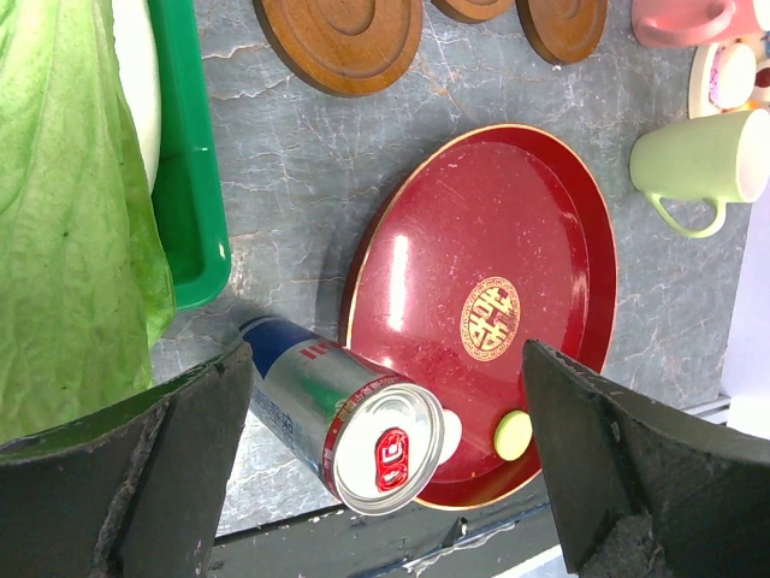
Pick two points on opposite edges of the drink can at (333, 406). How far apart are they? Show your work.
Real size ≈ 4.6 cm
Opposite edges: (305, 464), (358, 357)
Apparent size = √((358 - 305)² + (464 - 357)²) = 119 px
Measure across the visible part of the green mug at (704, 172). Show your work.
Real size ≈ 10.9 cm
Opposite edges: (695, 118), (714, 232)
Apparent size = √((714 - 695)² + (232 - 118)²) = 116 px
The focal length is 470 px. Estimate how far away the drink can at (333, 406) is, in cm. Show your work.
Depth = focal length × real size / apparent size = 470 × 4.6 / 119 = 18.2 cm
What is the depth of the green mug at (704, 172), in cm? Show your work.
Depth = focal length × real size / apparent size = 470 × 10.9 / 116 = 44.2 cm
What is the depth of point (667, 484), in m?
0.070
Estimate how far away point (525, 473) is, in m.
0.417
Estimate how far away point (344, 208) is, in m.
0.300
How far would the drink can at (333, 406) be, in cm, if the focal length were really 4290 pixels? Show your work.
Depth = focal length × real size / apparent size = 4290 × 4.6 / 119 = 165.8 cm
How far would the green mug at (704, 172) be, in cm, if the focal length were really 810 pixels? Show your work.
Depth = focal length × real size / apparent size = 810 × 10.9 / 116 = 76.1 cm
